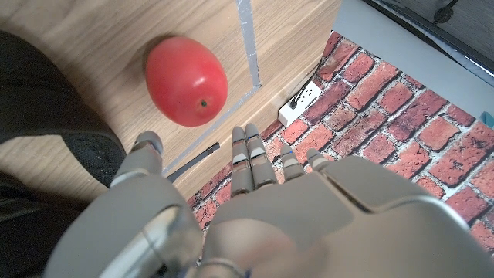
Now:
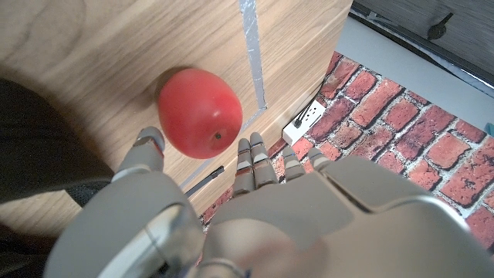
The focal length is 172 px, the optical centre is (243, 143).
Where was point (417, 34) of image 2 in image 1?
[424, 17]
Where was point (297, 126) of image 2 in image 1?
[293, 107]
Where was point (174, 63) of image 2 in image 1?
[166, 31]
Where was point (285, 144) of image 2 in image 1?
[281, 125]
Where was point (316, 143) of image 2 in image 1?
[310, 125]
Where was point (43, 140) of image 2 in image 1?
[50, 91]
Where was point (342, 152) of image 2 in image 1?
[335, 134]
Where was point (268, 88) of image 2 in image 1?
[262, 65]
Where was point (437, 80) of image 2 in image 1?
[439, 67]
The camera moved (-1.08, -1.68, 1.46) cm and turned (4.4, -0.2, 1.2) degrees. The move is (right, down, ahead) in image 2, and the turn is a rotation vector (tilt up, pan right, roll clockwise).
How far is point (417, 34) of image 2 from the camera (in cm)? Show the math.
Match in image 1: (424, 17)
Lens distortion: small, but non-square pixels can throw off triangulation
Estimated depth ≈ 114.2 cm
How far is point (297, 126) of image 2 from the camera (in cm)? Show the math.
Match in image 1: (293, 107)
Lens distortion: small
Corrected for the turn = (293, 107) rotated by (-4.4, 0.2, -1.2) degrees = (292, 120)
Shift in y = 120 - 126 = -6 px, too small to triangulate
Estimated depth ≈ 51.0 cm
